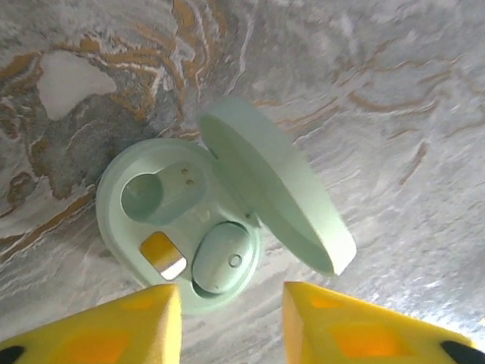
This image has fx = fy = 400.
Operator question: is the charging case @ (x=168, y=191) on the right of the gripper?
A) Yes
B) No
B
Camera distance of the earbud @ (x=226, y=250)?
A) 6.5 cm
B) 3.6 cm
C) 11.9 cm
C
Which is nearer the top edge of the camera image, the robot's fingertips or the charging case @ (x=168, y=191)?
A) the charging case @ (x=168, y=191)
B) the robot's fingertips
A
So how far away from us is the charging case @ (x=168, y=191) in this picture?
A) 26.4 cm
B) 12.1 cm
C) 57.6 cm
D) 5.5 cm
B
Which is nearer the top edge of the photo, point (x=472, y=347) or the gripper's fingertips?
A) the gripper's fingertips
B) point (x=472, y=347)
A
